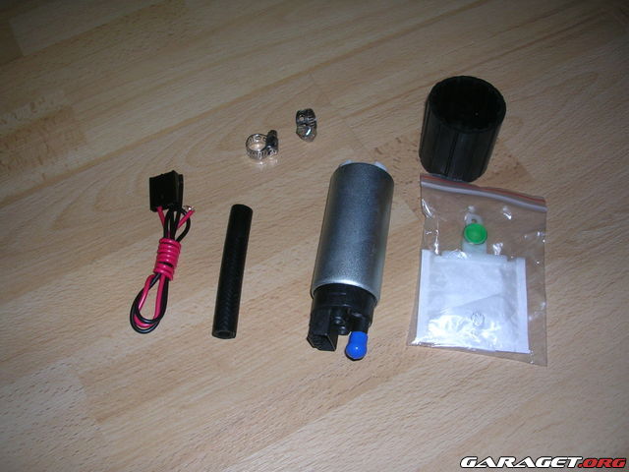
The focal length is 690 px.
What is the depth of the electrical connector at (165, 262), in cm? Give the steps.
Endpoints: (173, 170), (150, 333)
Actual span ≈ 9.9 cm
Span in the image = √((173 − 150)² + (333 − 170)²) = 165 px
Depth = focal length × actual span / span in the image = 690 × 9.9 / 165 = 41.4 cm
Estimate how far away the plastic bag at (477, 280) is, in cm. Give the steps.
Endpoints: (477, 185), (477, 353)
Actual span ≈ 10.0 cm
Span in the image = 353 − 185 = 168 px
Depth = focal length × actual span / span in the image = 690 × 10.0 / 168 = 41.1 cm
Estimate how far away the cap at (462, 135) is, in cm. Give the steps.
Endpoints: (463, 75), (463, 182)
Actual span ≈ 6.8 cm
Span in the image = 182 − 75 = 107 px
Depth = focal length × actual span / span in the image = 690 × 6.8 / 107 = 43.9 cm
